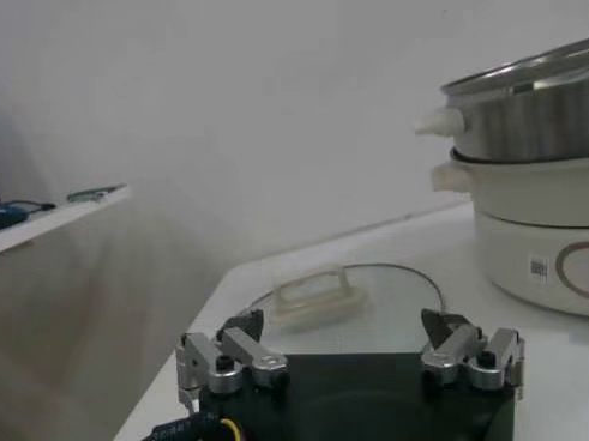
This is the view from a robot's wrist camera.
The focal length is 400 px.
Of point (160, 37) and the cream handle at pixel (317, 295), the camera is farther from point (160, 37).
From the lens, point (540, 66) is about 27.7 cm away.
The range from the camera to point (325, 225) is 75.6 cm.
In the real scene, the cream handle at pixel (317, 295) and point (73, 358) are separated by 73.7 cm, point to point.
